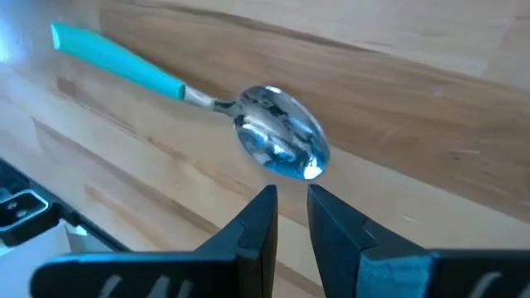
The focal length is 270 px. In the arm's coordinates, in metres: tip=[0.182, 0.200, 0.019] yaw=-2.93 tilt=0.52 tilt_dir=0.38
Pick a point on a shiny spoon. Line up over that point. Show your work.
Shiny spoon: at (277, 142)
Spot straight below the gripper: (312, 176)
Gap right in the image ≈ -0.018 m
Gap up in the image ≈ 0.013 m
Image right, in the arm's axes = (cos(yaw), sin(yaw)) = (cos(-2.93), sin(-2.93)) = (-0.978, -0.210)
Image up, in the arm's axes = (-sin(yaw), cos(yaw)) = (0.210, -0.978)
Move = gap right × image right + gap up × image up = -0.018 × (-0.978, -0.210) + 0.013 × (0.210, -0.978) = (0.020, -0.009) m
Goal = tip + move = (0.182, 0.200) + (0.020, -0.009) = (0.202, 0.191) m
Length of the move = √(0.020² + (-0.009)²) = 0.022 m
Already lined up (within 0.02 m)? 0.022 ≥ 0.02, so no
